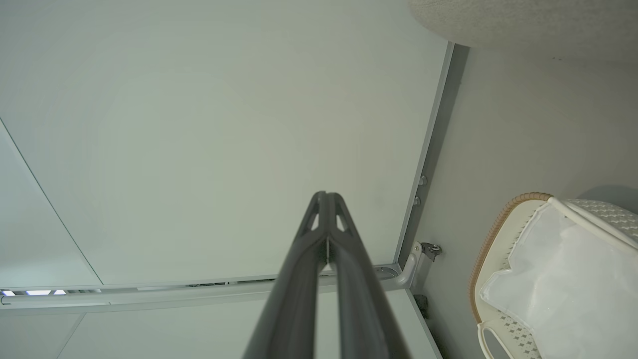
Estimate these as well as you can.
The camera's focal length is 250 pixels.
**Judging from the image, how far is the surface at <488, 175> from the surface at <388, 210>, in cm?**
34.4 cm.

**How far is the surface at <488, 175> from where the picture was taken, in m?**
0.601 m.

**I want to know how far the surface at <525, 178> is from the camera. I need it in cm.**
50.3 cm.

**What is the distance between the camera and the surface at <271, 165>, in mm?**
737 mm.

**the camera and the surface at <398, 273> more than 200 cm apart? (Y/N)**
N.

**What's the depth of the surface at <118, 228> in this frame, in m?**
0.781 m.

